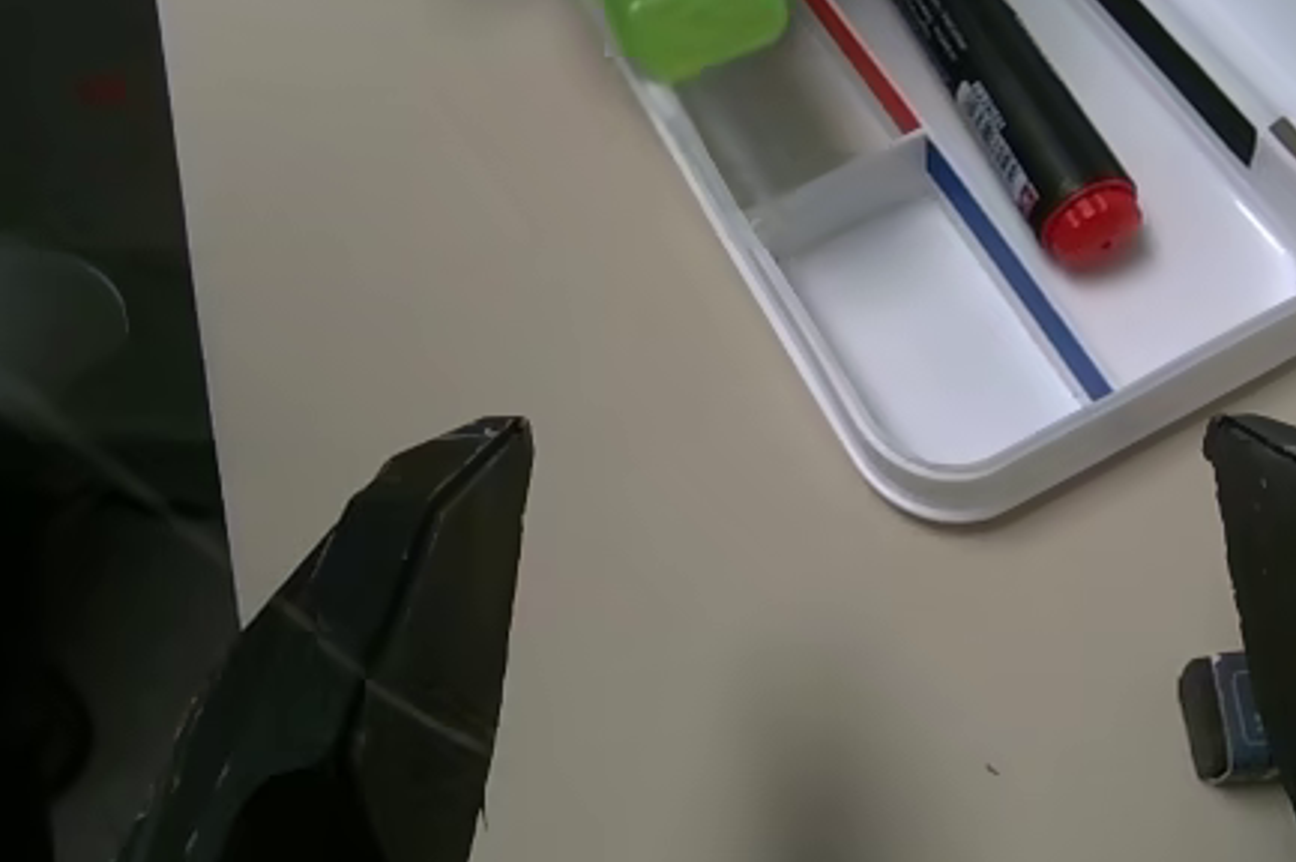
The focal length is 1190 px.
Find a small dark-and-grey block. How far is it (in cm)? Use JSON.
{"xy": [1222, 722], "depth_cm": 15.5}
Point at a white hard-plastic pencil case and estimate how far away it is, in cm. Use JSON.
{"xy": [944, 408], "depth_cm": 19.5}
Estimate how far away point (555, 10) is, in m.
0.252
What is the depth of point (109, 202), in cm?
116.9
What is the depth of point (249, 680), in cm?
8.1
